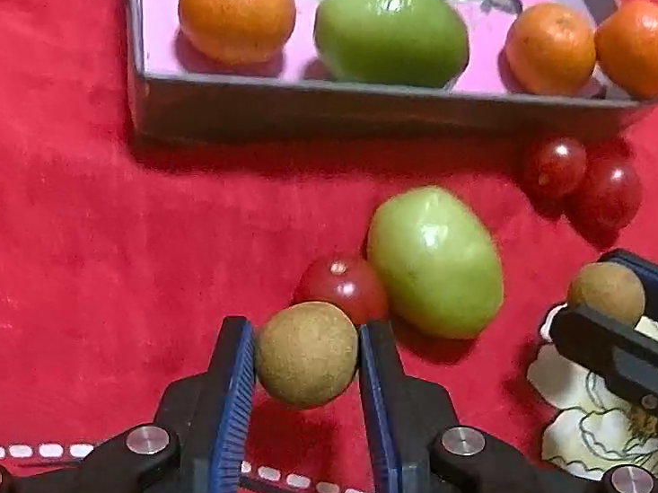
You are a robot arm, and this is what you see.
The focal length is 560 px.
(1) If a robot told to pick up whichever of the small brown fruit at [305, 361] or the green fruit at [435, 259] is on the left grabbed the wrong one, which did it grab?
1) the green fruit 2) the small brown fruit
Solution: 1
(2) Which side of the green fruit at [435, 259], left or right in the camera view, faces away from the small brown fruit at [305, 361]?
1) left 2) right
Solution: 2
